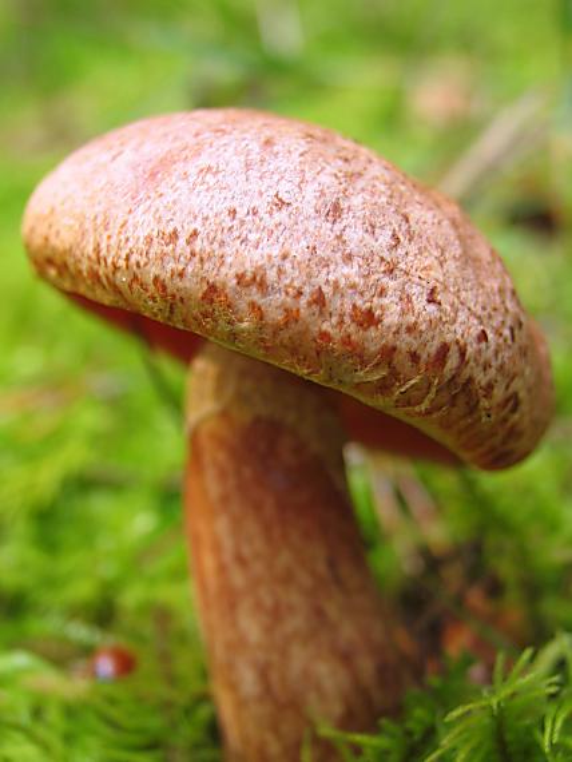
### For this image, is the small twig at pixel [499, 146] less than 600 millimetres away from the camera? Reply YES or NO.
YES

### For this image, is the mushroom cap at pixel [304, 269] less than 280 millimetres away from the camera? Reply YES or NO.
YES

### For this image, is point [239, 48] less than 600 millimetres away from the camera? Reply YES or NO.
YES

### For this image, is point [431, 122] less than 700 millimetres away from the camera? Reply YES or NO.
YES

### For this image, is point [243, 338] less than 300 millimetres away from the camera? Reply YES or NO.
YES

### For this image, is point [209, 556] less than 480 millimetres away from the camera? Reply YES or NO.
YES

